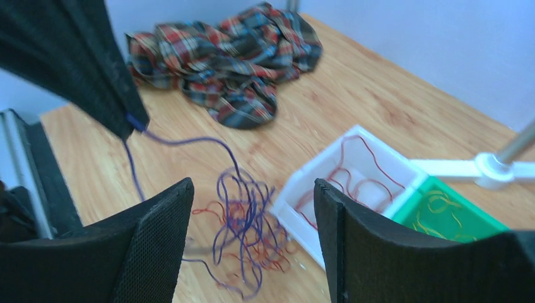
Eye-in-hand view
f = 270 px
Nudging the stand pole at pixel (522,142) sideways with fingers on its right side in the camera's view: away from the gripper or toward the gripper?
toward the gripper
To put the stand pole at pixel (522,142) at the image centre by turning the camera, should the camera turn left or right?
right
